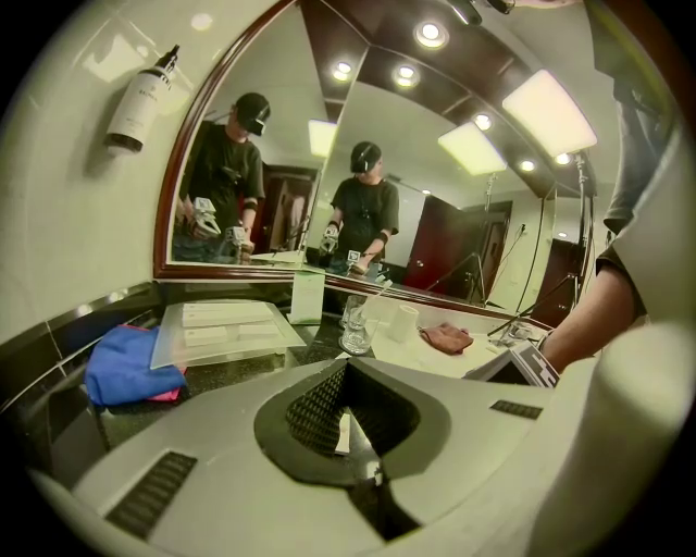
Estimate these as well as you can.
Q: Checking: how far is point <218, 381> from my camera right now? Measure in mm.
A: 194 millimetres
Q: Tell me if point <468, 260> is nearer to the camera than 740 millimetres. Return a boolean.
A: false
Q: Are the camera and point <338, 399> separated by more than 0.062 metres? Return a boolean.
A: true
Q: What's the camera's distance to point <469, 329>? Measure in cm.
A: 64.9 centimetres
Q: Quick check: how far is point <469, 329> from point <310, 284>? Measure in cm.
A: 75.2 centimetres
